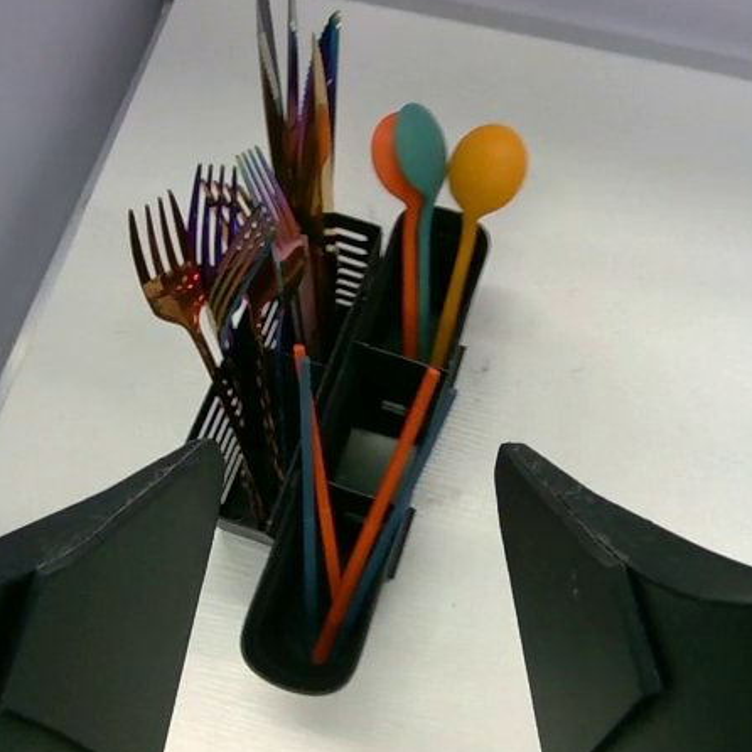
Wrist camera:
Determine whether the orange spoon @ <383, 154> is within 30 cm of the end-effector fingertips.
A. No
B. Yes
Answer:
B.
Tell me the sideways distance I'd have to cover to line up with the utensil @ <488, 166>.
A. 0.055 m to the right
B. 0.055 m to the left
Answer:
A.
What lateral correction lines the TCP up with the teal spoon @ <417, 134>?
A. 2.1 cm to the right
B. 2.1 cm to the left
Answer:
A.
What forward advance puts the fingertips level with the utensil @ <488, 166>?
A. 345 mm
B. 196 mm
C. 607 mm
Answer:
B.
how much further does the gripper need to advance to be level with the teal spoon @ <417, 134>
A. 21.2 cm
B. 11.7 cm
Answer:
A.
